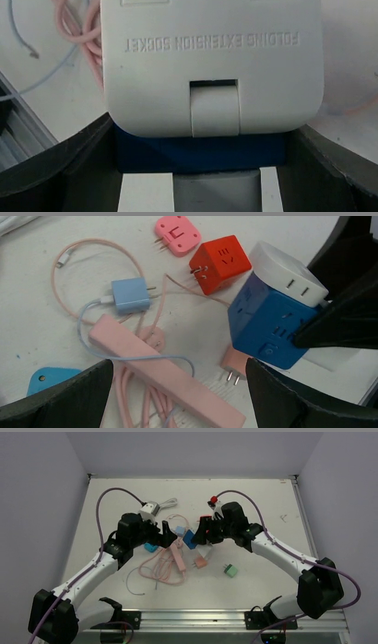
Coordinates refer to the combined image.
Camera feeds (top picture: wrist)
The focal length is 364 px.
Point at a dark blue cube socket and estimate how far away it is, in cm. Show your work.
Location: (198, 154)
Opposite edges: (118, 149), (284, 157)
Apparent size = sqrt((284 - 118)^2 + (157 - 149)^2) = 166 px
Physical size ≈ 5.6 cm
Depth = focal length * physical size / apparent size = 364 * 5.6 / 166 = 12.3 cm
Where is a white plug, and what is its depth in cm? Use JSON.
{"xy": [215, 43], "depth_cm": 10.3}
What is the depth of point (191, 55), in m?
0.103
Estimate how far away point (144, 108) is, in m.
0.104
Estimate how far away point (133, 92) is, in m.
0.104
